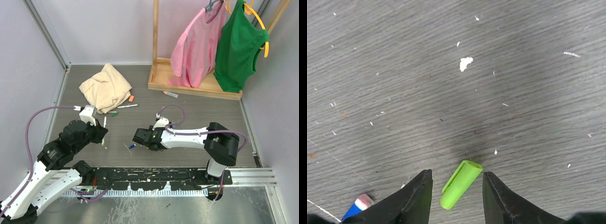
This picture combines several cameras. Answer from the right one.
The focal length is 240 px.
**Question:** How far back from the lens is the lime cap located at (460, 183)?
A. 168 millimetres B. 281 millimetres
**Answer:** A

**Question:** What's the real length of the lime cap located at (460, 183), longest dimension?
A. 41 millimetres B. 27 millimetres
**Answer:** A

